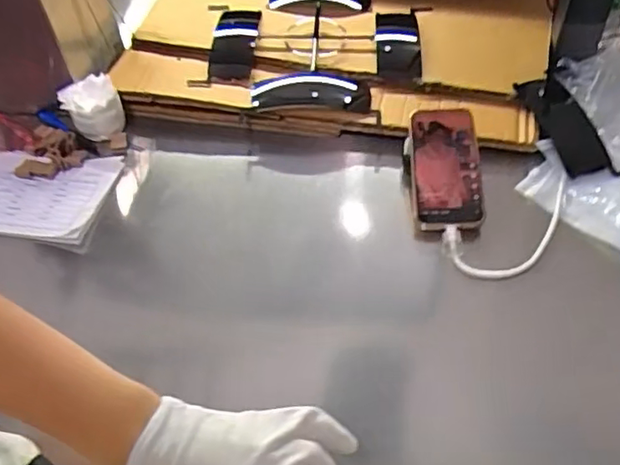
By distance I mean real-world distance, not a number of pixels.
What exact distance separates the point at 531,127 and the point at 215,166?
388 mm

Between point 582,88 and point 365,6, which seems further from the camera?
point 365,6

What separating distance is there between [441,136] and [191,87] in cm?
33.1

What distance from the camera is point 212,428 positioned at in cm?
39.4

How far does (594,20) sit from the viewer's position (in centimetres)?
74.7

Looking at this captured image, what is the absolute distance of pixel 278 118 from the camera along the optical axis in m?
0.76

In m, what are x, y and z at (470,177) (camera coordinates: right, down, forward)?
(0.178, -0.061, 0.665)

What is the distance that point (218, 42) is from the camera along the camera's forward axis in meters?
0.91

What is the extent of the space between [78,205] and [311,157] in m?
0.29

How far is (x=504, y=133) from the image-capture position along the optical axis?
72.8 cm

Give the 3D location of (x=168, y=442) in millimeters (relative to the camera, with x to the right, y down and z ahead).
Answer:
(-89, 133, 381)

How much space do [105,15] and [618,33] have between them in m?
0.70

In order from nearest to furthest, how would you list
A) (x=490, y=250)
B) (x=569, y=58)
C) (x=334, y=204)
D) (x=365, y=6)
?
(x=490, y=250), (x=334, y=204), (x=569, y=58), (x=365, y=6)

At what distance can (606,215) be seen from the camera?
0.64 metres

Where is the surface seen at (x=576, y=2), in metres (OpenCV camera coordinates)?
(0.328, -0.283, 0.738)

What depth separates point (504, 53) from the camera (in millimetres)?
811

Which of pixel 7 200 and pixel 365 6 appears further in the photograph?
pixel 365 6

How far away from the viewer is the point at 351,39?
819 mm

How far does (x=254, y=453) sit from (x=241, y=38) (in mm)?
683

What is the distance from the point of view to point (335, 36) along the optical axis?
2.729 ft

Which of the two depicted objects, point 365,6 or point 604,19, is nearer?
point 604,19

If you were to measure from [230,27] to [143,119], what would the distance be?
0.663 feet

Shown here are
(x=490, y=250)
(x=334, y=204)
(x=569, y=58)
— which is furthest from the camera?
(x=569, y=58)
